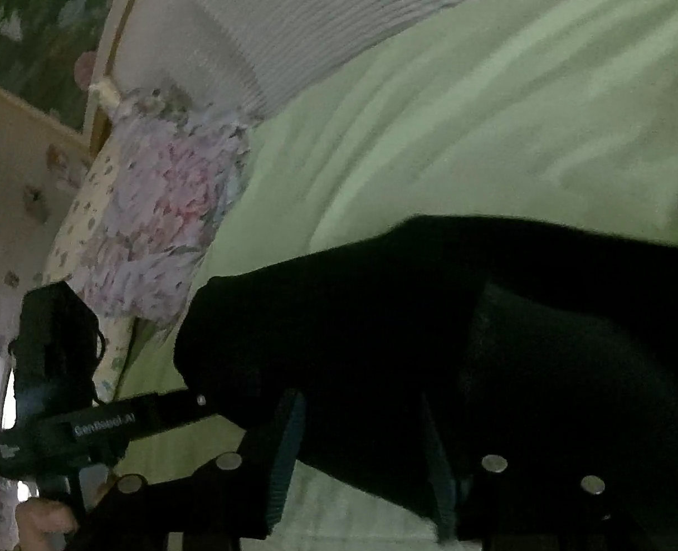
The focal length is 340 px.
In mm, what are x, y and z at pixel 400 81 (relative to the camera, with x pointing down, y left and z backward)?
(-188, -56, -288)

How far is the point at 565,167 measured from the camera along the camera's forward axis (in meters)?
0.154

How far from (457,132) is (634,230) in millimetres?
140

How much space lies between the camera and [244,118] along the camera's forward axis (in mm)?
533

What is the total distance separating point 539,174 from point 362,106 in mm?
212

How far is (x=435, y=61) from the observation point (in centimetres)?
26.1

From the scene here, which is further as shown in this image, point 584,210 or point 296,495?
point 296,495

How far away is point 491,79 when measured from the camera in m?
0.212

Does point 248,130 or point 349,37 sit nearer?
point 349,37

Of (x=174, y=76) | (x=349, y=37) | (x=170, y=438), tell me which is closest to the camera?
(x=170, y=438)

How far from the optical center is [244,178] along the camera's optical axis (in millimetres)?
491

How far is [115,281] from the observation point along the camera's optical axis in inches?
18.69

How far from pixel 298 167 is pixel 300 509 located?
12.78 inches

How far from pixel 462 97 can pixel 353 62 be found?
20.9 centimetres

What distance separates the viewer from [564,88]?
167mm

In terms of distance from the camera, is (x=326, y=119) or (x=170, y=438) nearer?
(x=170, y=438)

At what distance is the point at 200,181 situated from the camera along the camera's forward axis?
0.509 m

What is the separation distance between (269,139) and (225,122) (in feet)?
0.479

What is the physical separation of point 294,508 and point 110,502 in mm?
150

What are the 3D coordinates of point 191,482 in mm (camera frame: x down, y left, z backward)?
(50, 38, -69)

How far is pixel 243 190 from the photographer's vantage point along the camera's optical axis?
45.5 centimetres

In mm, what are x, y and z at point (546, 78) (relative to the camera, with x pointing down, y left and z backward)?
(-143, -140, -178)

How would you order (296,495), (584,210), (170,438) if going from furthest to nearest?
(170,438) > (296,495) > (584,210)
